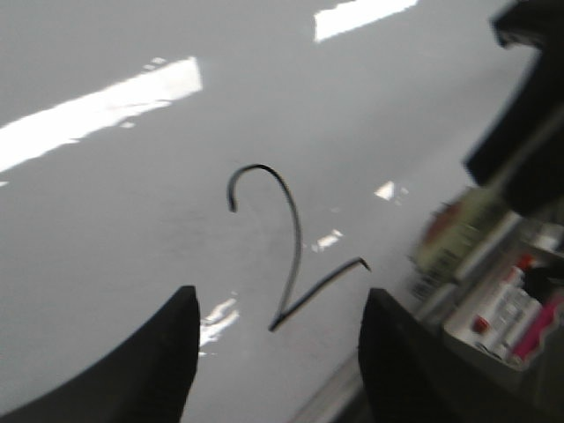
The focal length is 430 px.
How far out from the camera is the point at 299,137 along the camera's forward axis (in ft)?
1.056

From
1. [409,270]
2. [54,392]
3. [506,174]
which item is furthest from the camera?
[409,270]

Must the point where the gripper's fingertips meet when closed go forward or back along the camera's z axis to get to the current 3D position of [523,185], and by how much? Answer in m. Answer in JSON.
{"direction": "forward", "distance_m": 0.042}

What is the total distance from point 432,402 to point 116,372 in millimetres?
52

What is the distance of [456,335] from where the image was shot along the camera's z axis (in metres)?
0.459

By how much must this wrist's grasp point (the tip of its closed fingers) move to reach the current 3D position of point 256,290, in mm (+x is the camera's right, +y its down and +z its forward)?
(-16, 25, 147)

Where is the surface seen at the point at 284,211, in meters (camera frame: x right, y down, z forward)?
(0.001, 0.011, 0.292)

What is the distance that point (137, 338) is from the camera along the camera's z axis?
8.4cm

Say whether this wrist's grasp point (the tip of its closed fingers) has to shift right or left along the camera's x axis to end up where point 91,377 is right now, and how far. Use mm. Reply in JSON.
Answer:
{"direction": "left", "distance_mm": 31}

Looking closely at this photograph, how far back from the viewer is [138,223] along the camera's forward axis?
0.819 feet

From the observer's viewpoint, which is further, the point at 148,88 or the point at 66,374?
the point at 148,88

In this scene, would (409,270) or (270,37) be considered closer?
(409,270)

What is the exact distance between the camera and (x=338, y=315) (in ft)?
0.917

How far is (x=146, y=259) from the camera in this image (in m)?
0.244

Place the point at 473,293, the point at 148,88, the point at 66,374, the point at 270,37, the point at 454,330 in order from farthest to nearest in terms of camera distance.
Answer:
the point at 473,293
the point at 454,330
the point at 270,37
the point at 148,88
the point at 66,374

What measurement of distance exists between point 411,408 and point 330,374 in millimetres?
196

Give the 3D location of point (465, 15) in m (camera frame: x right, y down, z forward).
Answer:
(0.203, -0.198, 0.486)

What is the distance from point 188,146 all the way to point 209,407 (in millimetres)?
153

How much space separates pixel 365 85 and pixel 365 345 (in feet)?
0.985

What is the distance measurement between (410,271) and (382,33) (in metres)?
0.227

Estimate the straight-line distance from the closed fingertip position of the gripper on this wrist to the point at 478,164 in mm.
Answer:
110

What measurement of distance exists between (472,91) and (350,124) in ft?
0.558

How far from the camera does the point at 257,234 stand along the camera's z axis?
27.7 centimetres

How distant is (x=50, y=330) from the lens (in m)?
0.214

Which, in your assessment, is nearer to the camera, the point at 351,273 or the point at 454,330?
the point at 351,273

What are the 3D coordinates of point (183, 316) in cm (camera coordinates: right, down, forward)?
(-2.1, 2.7, 9.4)

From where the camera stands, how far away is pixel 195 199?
26.9cm
